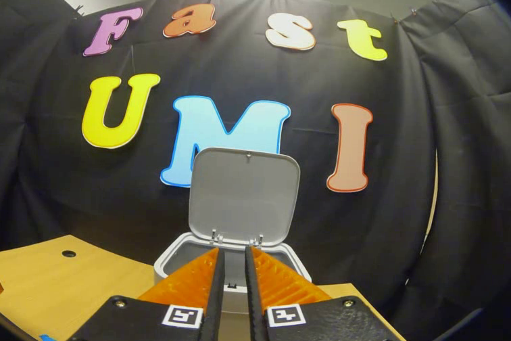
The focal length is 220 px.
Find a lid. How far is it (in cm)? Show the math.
Pixel: (242, 179)
Edge pixels: (190, 191), (294, 203)
Span in the image = √((294 - 190)² + (203 - 191)²) = 105 px
Physical span ≈ 19.1 cm
Depth = focal length · physical span / span in the image = 220 · 19.1 / 105 = 40.0 cm
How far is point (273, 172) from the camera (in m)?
0.368
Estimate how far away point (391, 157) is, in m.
0.582
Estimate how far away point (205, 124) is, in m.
0.603
